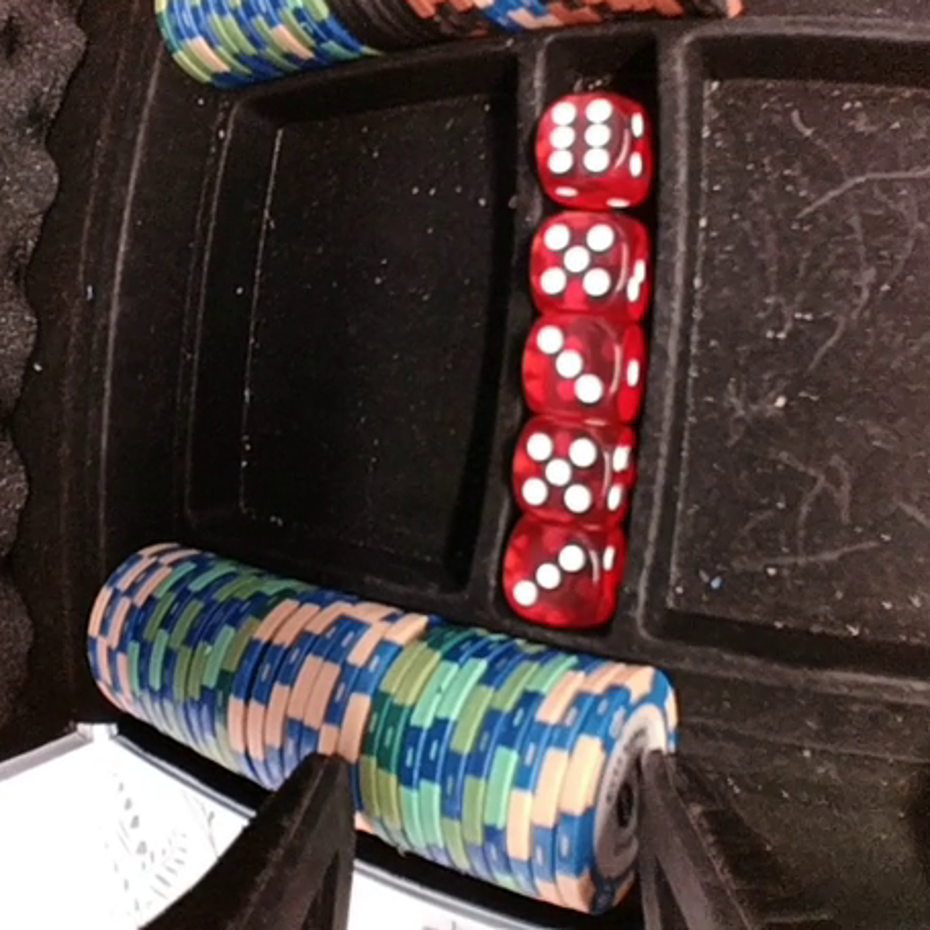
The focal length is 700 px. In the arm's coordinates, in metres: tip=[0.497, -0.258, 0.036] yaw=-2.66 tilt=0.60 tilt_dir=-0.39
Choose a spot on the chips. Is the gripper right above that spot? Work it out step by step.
Chips: pixel (379, 695)
Where the gripper would land: (497, 782)
Error right in the image ≈ -0.017 m
Error up in the image ≈ 0.012 m
Image right, in the arm's axes = (cos(yaw), sin(yaw)) = (cos(-2.66), sin(-2.66)) = (-0.886, -0.463)
Image up, in the arm's axes = (-sin(yaw), cos(yaw)) = (0.463, -0.886)
Move = error right × image right + error up × image up = -0.017 × (-0.886, -0.463) + 0.012 × (0.463, -0.886) = (0.021, -0.003) m
Goal = tip + move = (0.497, -0.258) + (0.021, -0.003) = (0.518, -0.261) m
Distance to move = √(0.021² + (-0.003)²) = 0.021 m
Lined up (within 0.02 m)? 0.021 ≥ 0.02, so no
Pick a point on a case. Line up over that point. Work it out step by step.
Case: pixel (869, 356)
Where the gripper would land: (497, 782)
Error right in the image ≈ 0.052 m
Error up in the image ≈ 0.063 m
Image right, in the arm's axes = (cos(yaw), sin(yaw)) = (cos(-2.66), sin(-2.66)) = (-0.886, -0.463)
Image up, in the arm's axes = (-sin(yaw), cos(yaw)) = (0.463, -0.886)
Move = error right × image right + error up × image up = 0.052 × (-0.886, -0.463) + 0.063 × (0.463, -0.886) = (-0.017, -0.080) m
Goal = tip + move = (0.497, -0.258) + (-0.017, -0.080) = (0.480, -0.338) m
Distance to move = √((-0.017)² + (-0.080)²) = 0.082 m
Lined up to begin with (within 0.02 m)? 0.082 ≥ 0.02, so no
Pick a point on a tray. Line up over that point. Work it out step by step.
Tray: pixel (358, 338)
Where the gripper would land: (497, 782)
Error right in the image ≈ -0.041 m
Error up in the image ≈ 0.070 m
Image right, in the arm's axes = (cos(yaw), sin(yaw)) = (cos(-2.66), sin(-2.66)) = (-0.886, -0.463)
Image up, in the arm's axes = (-sin(yaw), cos(yaw)) = (0.463, -0.886)
Move = error right × image right + error up × image up = -0.041 × (-0.886, -0.463) + 0.070 × (0.463, -0.886) = (0.069, -0.043) m
Goal = tip + move = (0.497, -0.258) + (0.069, -0.043) = (0.566, -0.301) m
Distance to move = √(0.069² + (-0.043)²) = 0.081 m
Lined up to begin with (within 0.02 m)? 0.081 ≥ 0.02, so no
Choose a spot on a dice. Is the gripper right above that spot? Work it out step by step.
Dice: pixel (583, 356)
Where the gripper would land: (497, 782)
Error right in the image ≈ 0.008 m
Error up in the image ≈ 0.063 m
Image right, in the arm's axes = (cos(yaw), sin(yaw)) = (cos(-2.66), sin(-2.66)) = (-0.886, -0.463)
Image up, in the arm's axes = (-sin(yaw), cos(yaw)) = (0.463, -0.886)
Move = error right × image right + error up × image up = 0.008 × (-0.886, -0.463) + 0.063 × (0.463, -0.886) = (0.022, -0.060) m
Goal = tip + move = (0.497, -0.258) + (0.022, -0.060) = (0.519, -0.318) m
Distance to move = √(0.022² + (-0.060)²) = 0.064 m
Lined up (within 0.02 m)? 0.064 ≥ 0.02, so no
